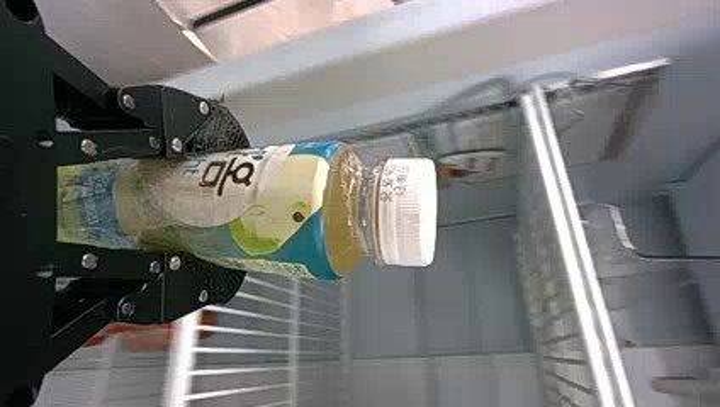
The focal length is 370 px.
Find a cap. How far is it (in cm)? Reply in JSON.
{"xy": [408, 212], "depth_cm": 12.7}
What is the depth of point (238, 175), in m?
0.138
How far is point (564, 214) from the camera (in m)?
0.221
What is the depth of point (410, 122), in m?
0.330
